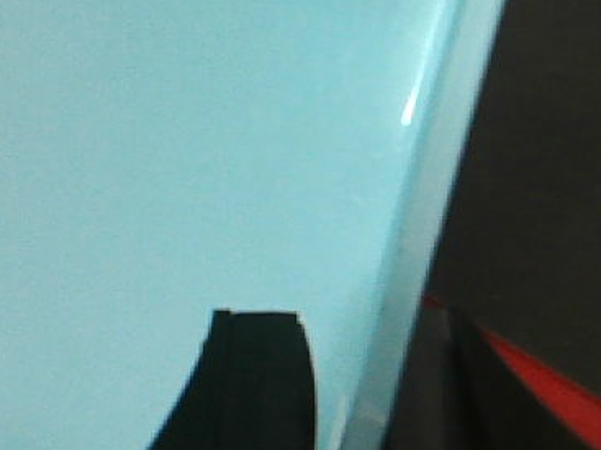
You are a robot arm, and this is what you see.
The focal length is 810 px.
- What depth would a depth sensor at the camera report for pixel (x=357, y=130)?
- 19.1 cm.
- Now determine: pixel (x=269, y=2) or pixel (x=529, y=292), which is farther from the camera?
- Pixel (x=529, y=292).
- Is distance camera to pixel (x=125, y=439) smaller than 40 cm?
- Yes.
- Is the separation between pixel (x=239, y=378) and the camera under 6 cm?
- No.
